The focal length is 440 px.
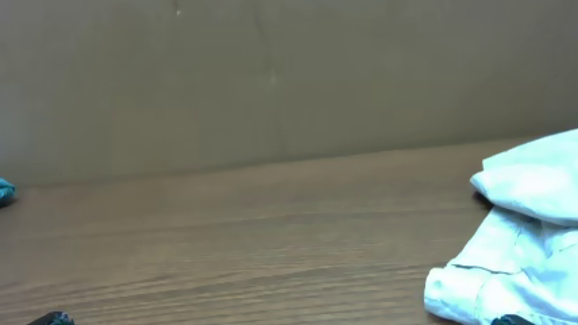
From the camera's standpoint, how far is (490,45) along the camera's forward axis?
0.55m

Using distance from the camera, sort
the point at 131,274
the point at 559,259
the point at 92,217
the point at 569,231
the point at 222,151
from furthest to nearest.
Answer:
the point at 222,151
the point at 92,217
the point at 131,274
the point at 569,231
the point at 559,259

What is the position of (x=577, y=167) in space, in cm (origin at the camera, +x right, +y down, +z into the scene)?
(25.3, 0.5, 38.6)

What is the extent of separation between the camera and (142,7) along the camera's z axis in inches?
22.51

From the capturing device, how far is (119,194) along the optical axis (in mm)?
645

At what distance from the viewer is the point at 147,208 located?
590 mm

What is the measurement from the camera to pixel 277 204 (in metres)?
0.54

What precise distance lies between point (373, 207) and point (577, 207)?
0.21m

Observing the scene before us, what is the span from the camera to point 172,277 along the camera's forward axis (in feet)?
1.43

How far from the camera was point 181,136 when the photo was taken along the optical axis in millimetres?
657

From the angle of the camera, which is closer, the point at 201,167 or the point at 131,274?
the point at 131,274

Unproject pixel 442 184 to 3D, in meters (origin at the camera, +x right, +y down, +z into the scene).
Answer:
(0.177, 0.025, 0.510)

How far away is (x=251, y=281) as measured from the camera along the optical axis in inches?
16.04

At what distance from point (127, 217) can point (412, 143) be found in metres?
0.40

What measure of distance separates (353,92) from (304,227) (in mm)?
215

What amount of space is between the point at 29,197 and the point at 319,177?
1.577 feet

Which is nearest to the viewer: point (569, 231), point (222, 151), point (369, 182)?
point (569, 231)

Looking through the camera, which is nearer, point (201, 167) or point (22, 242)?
point (22, 242)

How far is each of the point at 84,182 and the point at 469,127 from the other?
600 millimetres

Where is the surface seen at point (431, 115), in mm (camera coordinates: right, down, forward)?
(194, -64, 602)

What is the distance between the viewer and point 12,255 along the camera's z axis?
20.97 inches

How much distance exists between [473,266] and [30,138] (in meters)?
0.67

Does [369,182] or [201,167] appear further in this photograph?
[201,167]
